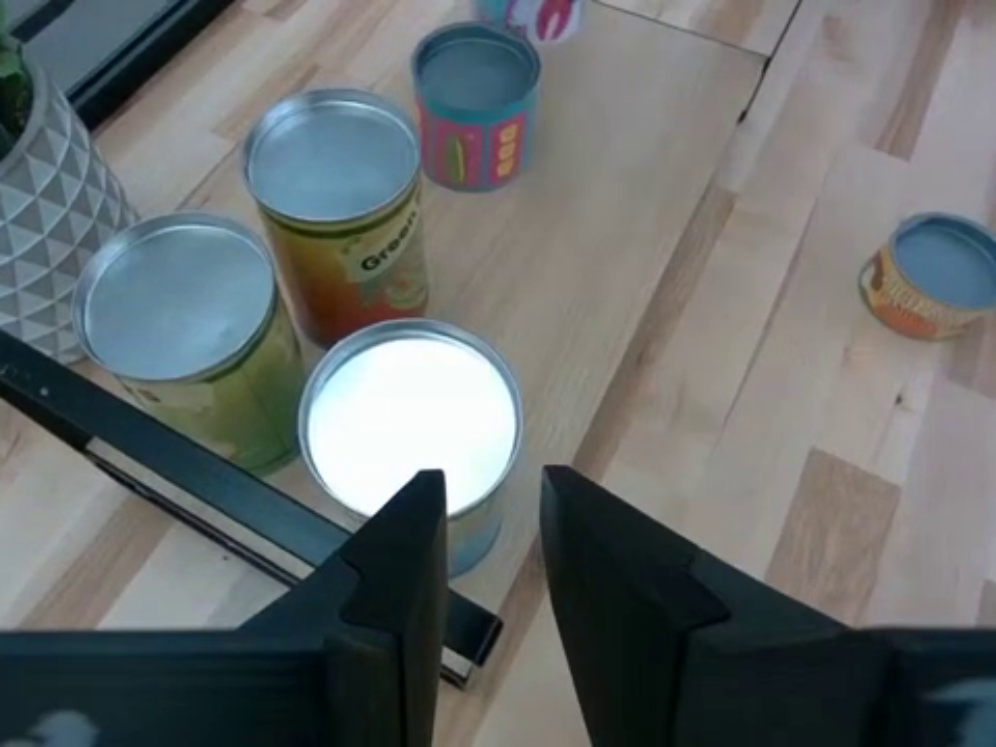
A stop to keep the tomato can at column 936, row 279 from being dragged toward the gripper should go on which side of the tomato can at column 936, row 279, right or left, in the camera's view?
Answer: left
As the camera sees it, on which side, right or left, is the blue-topped can at column 476, row 63 free to be touched without a sideways swipe also catching the tomato can at column 936, row 279?
Answer: left
